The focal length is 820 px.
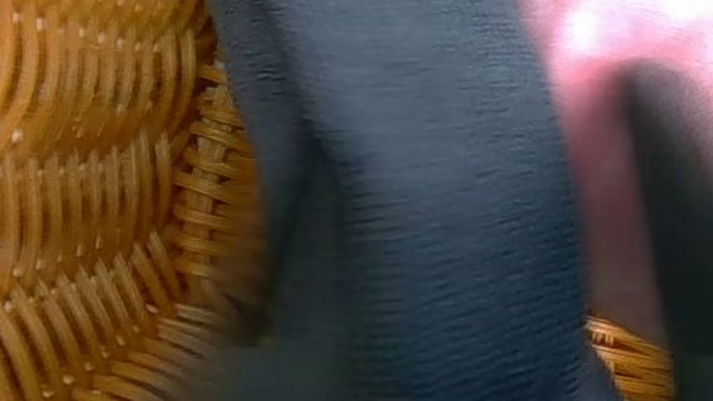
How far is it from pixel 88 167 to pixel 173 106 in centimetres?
2.6

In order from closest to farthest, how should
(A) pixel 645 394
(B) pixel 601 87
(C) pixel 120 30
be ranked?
(B) pixel 601 87, (C) pixel 120 30, (A) pixel 645 394

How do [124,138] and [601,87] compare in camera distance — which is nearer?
[601,87]

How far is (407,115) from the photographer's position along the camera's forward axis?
118 millimetres

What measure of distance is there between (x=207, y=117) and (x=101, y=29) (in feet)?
0.117

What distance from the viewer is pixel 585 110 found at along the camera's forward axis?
12.0 centimetres

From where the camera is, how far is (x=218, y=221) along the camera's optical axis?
0.584 feet

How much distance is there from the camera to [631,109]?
0.373ft

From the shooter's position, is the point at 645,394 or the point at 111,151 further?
the point at 645,394

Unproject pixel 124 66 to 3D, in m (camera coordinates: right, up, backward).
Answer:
(-0.043, 0.025, -0.154)

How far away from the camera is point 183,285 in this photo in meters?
0.178

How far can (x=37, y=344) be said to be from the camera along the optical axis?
5.47 inches

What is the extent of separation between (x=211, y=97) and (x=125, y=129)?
25 millimetres

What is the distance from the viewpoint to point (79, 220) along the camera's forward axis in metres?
0.151

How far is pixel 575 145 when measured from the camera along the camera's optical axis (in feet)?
0.400

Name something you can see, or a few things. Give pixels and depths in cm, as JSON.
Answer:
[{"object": "grey cloth", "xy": [387, 115], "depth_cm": 11.7}]

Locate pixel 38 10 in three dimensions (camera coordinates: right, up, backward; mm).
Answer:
(-50, 30, -131)

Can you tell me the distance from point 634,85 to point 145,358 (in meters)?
0.101
